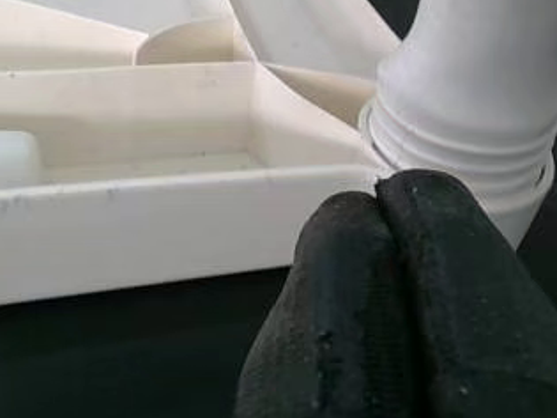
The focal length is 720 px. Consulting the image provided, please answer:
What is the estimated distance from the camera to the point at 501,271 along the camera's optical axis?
0.070m

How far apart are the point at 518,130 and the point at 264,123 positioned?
0.070 metres

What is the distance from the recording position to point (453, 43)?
15.8 centimetres

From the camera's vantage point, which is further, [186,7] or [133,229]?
[186,7]

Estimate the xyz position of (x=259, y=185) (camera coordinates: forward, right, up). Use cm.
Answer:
(16.3, -0.4, 0.6)

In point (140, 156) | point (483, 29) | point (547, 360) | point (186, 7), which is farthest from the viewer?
point (186, 7)

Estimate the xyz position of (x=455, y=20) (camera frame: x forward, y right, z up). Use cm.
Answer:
(15.5, 4.0, 4.2)

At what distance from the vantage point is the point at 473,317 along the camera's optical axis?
2.53 inches

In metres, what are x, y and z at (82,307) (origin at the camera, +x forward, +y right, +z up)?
(0.181, -0.047, -0.023)

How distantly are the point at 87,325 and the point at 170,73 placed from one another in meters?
0.067

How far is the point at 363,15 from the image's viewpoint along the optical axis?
24.2 centimetres

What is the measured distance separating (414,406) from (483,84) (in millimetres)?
114

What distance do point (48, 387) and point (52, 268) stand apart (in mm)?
26

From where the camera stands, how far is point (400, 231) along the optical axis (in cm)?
7.9

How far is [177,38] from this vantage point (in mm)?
207

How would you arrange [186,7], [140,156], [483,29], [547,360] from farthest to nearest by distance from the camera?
1. [186,7]
2. [140,156]
3. [483,29]
4. [547,360]

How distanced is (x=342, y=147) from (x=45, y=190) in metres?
0.072

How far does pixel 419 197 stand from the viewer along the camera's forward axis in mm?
84

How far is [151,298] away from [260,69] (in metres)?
0.066

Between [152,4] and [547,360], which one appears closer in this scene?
[547,360]

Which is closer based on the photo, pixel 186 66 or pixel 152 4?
pixel 186 66

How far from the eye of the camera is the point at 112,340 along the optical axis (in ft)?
0.573

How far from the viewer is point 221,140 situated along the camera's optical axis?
0.207 meters
